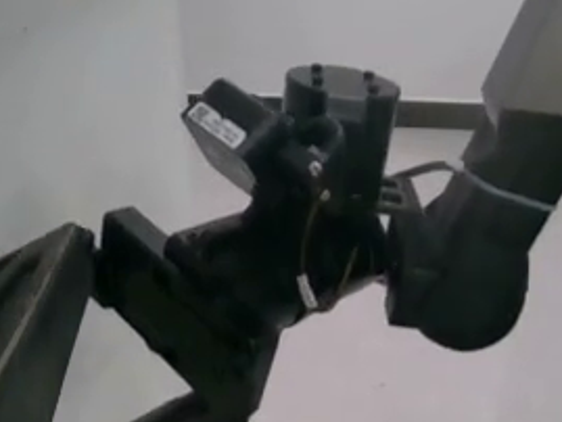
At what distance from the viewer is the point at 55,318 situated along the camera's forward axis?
0.108 metres

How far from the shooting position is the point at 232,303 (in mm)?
276

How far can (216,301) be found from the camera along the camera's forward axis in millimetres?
276

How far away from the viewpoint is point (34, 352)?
98mm

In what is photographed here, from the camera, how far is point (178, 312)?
27.9 centimetres

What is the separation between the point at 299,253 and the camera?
28.4 cm

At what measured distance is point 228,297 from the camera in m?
0.276
